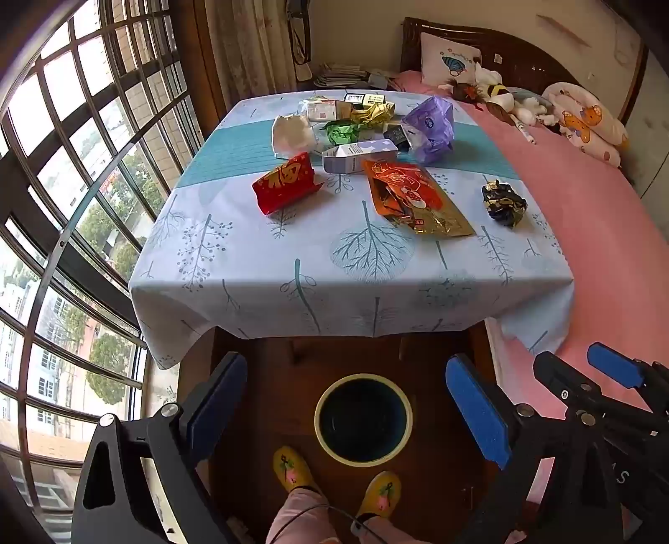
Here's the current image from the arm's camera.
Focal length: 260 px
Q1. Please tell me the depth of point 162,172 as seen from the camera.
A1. 60.6 cm

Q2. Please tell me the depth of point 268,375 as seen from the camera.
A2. 82.1 cm

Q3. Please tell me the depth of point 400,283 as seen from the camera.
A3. 26.7 cm

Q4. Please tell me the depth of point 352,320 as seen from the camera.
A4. 34.1 cm

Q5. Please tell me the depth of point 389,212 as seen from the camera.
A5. 29.5 cm

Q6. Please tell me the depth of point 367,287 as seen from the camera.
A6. 26.9 cm

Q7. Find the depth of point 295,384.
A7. 80.9 cm

